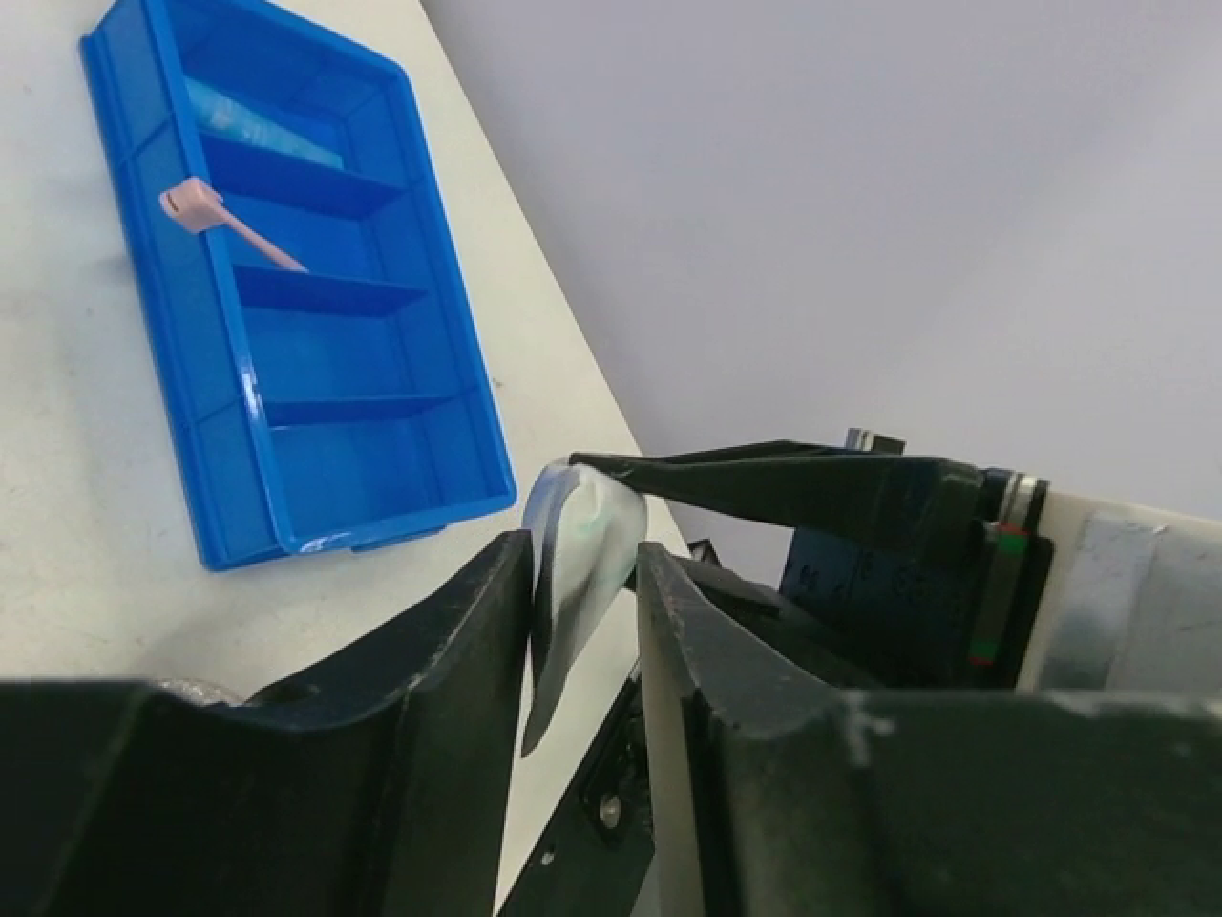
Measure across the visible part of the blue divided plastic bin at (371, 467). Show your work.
Real span ≈ 21.0 cm
Edges: (143, 299), (445, 225)
Span in pixels = √((445 - 143)² + (299 - 225)²) = 311 px
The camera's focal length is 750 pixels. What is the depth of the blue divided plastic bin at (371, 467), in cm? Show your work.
Distance = focal length × real span / span in pixels = 750 × 21.0 / 311 = 50.6 cm
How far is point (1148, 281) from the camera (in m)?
0.66
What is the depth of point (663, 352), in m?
0.86
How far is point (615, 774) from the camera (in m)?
0.68
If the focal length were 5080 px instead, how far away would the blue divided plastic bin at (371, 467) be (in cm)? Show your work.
Distance = focal length × real span / span in pixels = 5080 × 21.0 / 311 = 343.0 cm
